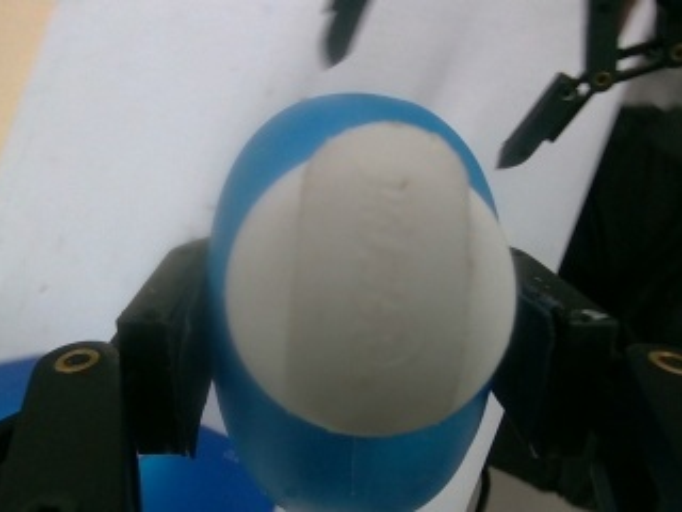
Where along the depth axis is the white cap at (369, 289), counting from the camera? 6.7 cm.
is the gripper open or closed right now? closed around an object
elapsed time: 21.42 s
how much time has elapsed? 21.42 seconds have elapsed.
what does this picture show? a close-up of a blue object with a white top between the black jaws of a gripper, over a whitish surface.
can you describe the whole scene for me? a rounded blue object with a white oval top sits between two black gripper jaws in the middle of the view. behind it is a pale, whitish surface, with dark material on the right and a bit of bright blue at the lower left. more black gripper-like fingers reach in from the top.
